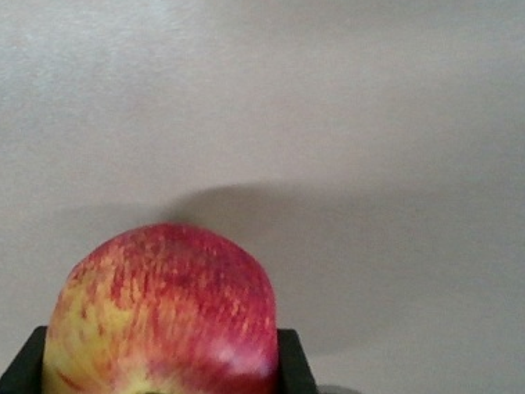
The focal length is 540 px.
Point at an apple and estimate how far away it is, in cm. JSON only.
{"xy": [161, 350], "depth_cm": 12.6}
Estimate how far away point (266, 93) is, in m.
0.182
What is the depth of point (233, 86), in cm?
18.4
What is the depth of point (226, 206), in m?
0.196
